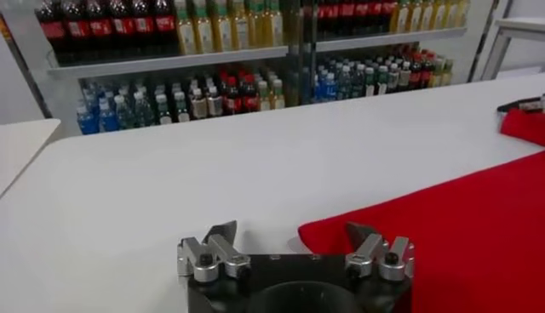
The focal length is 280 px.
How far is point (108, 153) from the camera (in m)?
0.355
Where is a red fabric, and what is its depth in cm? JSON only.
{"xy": [523, 125], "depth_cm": 36.2}
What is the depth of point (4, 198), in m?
0.290
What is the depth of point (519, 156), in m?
0.330
